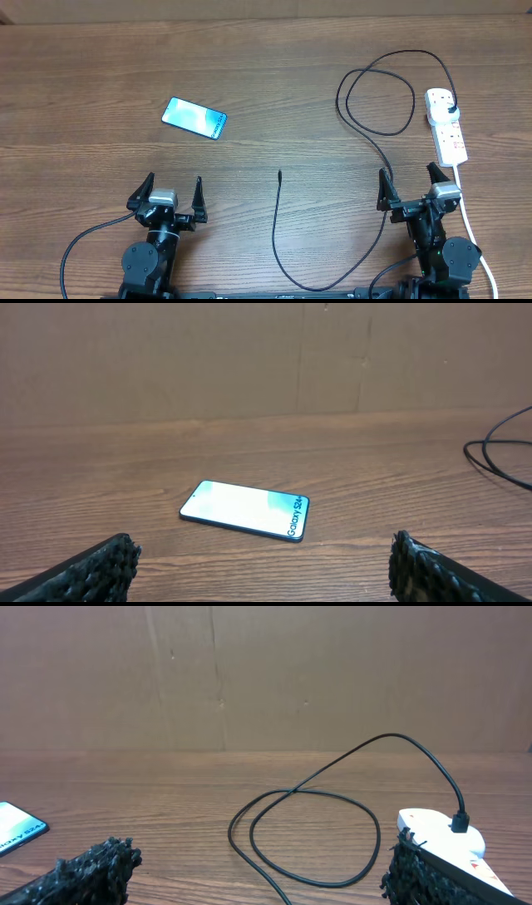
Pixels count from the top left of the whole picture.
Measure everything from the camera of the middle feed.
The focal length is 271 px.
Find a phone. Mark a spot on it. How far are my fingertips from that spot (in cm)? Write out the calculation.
Where the fingertips would meet: pixel (264, 548), depth: about 9.5 cm
Phone: pixel (245, 510), depth: about 34.3 cm
Ahead = object depth - fingertip depth = 34.3 - 9.5 = 24.8 cm
Right of the fingertips: about -2.6 cm
Down from the fingertips: about 3.9 cm
Distance = sqrt(ahead^2 + right^2 + down^2) = sqrt(24.8^2 + (-2.6)^2 + 3.9^2) = 25.2 cm
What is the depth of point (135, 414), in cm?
59.7
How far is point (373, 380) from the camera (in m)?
0.619
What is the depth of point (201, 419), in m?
0.616
